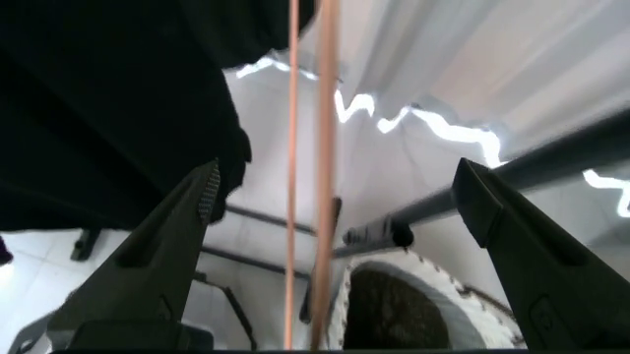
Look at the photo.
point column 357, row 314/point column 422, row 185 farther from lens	Point column 422, row 185.
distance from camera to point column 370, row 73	1065 mm.
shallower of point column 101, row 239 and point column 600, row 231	Point column 101, row 239.
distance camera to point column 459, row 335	804 mm.
